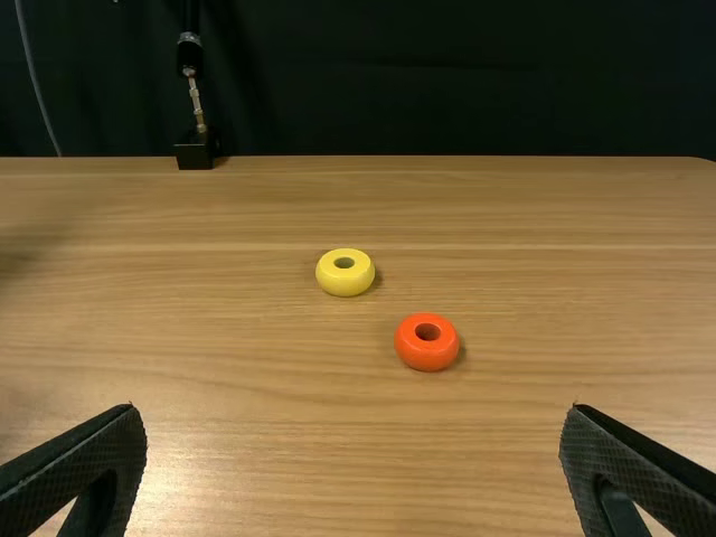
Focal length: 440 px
the surface at (254, 28) depth (m) = 0.63
the surface at (123, 469) or the surface at (261, 245) farther away = surface at (261, 245)
the surface at (274, 254) compared to the surface at (593, 351), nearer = surface at (593, 351)
